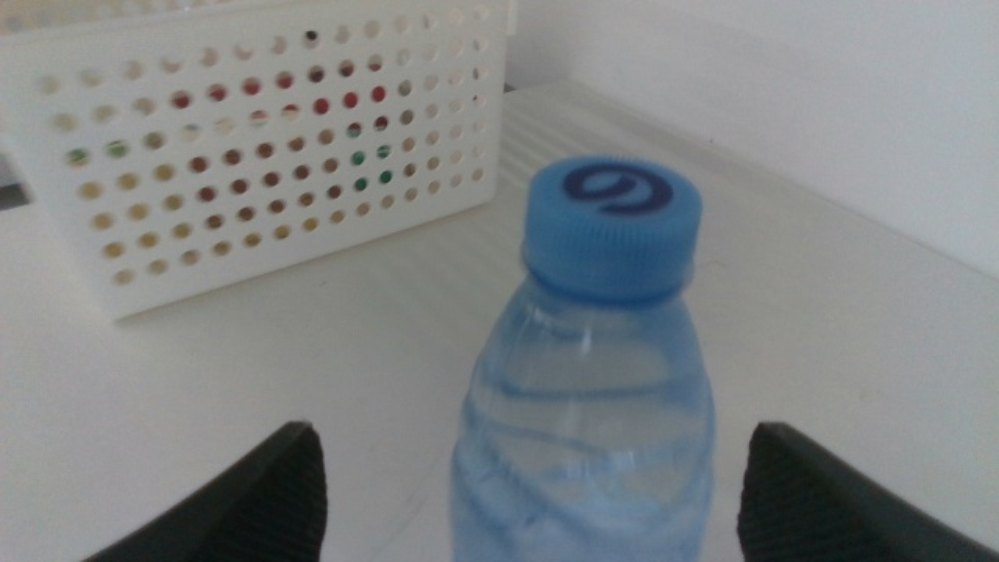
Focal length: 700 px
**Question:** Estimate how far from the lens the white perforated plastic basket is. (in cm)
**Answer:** 32.2 centimetres

